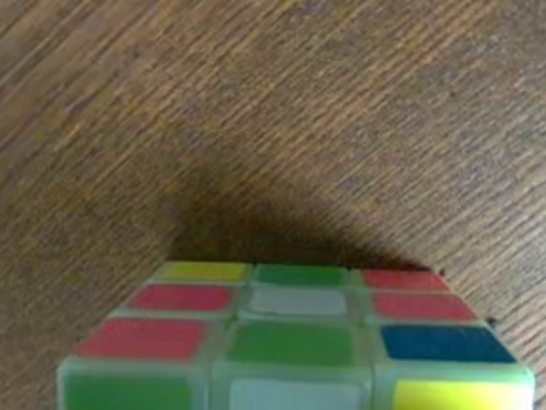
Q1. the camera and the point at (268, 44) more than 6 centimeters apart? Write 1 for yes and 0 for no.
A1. 1

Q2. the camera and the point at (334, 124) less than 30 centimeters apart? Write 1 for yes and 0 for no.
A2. 1

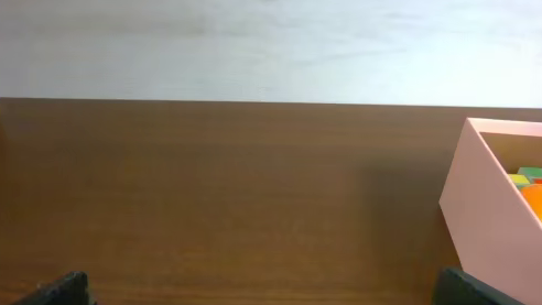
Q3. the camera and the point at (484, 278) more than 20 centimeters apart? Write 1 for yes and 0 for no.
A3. 1

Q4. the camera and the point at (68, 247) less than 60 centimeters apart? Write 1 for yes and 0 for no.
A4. 1

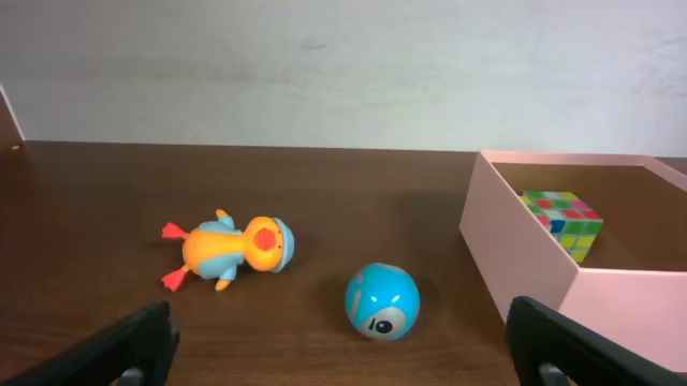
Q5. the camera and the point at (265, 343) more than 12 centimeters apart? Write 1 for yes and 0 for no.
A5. 1

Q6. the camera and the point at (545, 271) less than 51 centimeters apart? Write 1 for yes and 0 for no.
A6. 1

